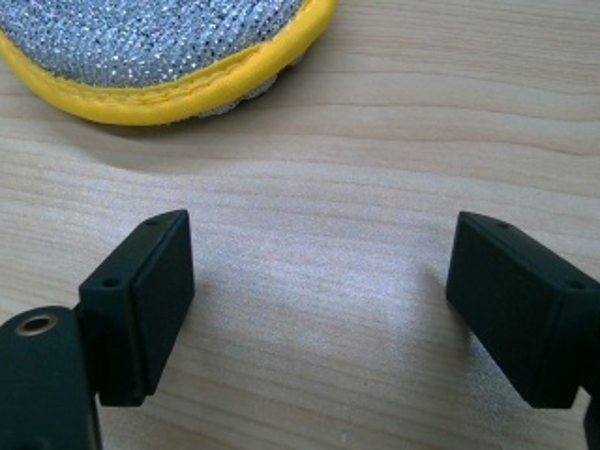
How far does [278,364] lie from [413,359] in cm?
3.5

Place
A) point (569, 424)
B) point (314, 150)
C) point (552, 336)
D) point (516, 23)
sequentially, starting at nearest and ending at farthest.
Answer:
point (552, 336), point (569, 424), point (314, 150), point (516, 23)

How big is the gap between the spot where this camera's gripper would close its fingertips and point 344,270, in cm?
1.0

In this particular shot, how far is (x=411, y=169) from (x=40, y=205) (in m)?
0.12

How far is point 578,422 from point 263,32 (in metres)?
0.13

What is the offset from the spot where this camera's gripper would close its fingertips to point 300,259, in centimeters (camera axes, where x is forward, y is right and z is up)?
(0.4, -0.5, -0.3)

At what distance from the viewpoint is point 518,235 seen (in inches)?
3.24

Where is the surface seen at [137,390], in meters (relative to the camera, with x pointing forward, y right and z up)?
(0.067, -0.027, -0.028)

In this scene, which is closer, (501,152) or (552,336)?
(552,336)

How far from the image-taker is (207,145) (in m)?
0.13

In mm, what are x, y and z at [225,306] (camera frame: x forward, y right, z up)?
(110, -20, -22)

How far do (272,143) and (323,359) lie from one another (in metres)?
0.07

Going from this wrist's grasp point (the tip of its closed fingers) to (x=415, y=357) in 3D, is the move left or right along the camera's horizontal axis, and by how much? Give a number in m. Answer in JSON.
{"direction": "right", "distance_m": 0.024}

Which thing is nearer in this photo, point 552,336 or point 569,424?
point 552,336

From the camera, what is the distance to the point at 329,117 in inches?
5.49

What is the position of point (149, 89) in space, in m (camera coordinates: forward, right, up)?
(0.113, -0.043, 0.038)

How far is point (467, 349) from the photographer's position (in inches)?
4.20

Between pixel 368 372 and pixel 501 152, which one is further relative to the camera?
pixel 501 152

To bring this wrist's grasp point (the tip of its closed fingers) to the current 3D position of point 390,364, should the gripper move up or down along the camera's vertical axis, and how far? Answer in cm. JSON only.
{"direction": "down", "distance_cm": 2.9}

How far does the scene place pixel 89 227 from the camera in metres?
0.12

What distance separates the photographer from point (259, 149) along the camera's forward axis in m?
0.13

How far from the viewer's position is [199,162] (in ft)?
0.42

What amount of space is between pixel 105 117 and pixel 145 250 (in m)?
0.06

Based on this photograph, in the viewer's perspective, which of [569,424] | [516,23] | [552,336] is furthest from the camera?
[516,23]

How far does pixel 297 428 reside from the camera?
0.10m

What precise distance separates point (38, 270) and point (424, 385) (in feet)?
0.35

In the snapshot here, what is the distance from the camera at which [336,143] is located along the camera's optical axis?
5.30 inches
